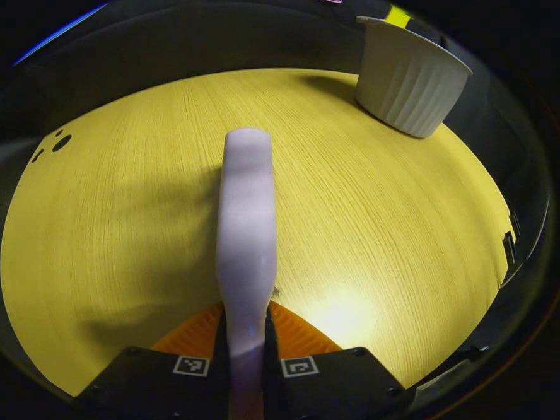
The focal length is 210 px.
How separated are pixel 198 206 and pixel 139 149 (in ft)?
0.435

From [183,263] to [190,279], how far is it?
16mm

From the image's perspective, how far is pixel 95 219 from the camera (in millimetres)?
140

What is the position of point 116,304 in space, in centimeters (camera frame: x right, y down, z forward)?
(-13.0, 8.9, 10.7)

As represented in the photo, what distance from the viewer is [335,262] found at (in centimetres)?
15.9

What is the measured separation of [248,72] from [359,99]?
0.242m

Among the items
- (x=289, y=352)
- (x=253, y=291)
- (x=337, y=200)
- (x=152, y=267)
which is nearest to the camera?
(x=289, y=352)

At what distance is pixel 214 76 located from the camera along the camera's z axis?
319 mm

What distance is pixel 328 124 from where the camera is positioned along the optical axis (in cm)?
25.9

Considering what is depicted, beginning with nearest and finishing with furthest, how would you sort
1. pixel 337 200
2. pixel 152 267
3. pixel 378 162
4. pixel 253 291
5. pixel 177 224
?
pixel 253 291 → pixel 152 267 → pixel 177 224 → pixel 337 200 → pixel 378 162

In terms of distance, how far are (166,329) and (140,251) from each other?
0.077 metres

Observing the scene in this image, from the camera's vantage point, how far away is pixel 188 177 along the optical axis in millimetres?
182

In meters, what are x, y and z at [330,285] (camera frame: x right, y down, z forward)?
(0.043, 0.067, 0.148)

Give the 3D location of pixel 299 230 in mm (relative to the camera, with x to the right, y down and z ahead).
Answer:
(17, 19, 169)

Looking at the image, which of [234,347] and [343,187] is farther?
[343,187]

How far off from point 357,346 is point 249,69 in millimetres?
556

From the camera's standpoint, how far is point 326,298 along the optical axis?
14.2cm

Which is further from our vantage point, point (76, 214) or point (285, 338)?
point (76, 214)

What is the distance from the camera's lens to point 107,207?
14.9 cm

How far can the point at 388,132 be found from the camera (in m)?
0.280

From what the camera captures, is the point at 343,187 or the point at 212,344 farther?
the point at 343,187

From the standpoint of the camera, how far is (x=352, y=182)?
206 millimetres

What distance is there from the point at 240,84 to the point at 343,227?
0.335m
